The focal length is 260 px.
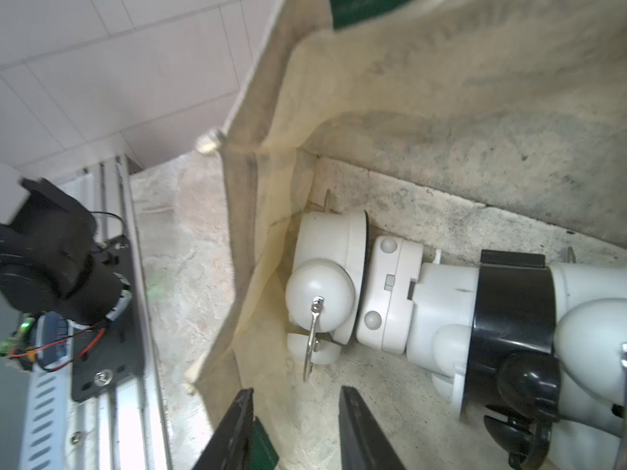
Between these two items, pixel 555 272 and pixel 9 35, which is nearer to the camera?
pixel 555 272

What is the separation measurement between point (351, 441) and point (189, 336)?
0.273m

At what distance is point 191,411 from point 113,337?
128 millimetres

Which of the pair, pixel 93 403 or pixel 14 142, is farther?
pixel 14 142

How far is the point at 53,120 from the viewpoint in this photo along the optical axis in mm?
425

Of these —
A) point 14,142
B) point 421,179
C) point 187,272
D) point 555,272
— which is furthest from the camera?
point 14,142

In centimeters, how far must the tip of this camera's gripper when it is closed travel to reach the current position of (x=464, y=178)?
16.8

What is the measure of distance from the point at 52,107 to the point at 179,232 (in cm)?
29.6

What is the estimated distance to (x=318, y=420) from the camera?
23.1cm

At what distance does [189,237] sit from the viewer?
15.12 inches

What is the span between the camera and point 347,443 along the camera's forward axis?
80 millimetres

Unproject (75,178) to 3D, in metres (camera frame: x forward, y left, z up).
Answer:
(0.488, 0.462, 0.103)

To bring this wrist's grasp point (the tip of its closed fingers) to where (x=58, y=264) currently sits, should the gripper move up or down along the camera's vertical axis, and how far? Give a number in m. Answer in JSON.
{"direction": "up", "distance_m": 0.031}

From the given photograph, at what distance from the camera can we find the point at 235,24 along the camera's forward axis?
46.4 centimetres

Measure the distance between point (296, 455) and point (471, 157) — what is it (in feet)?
0.825

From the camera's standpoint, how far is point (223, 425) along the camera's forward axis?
2.77 inches

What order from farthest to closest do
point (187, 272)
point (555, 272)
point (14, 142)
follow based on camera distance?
point (14, 142), point (187, 272), point (555, 272)

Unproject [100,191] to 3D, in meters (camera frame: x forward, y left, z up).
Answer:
(0.458, 0.387, 0.073)

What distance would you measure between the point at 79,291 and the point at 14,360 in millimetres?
115

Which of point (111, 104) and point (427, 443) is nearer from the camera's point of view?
point (427, 443)

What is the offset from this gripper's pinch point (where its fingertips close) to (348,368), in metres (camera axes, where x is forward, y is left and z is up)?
(0.160, -0.038, -0.067)

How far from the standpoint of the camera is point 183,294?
0.327 meters

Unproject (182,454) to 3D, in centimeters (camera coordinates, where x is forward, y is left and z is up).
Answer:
(22.9, 12.2, -18.9)

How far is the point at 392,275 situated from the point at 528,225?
0.095m

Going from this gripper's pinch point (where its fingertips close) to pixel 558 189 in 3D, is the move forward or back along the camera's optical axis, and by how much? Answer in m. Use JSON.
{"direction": "forward", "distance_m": 0.070}

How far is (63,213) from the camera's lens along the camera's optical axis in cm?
22.3

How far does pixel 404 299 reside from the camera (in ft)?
0.598
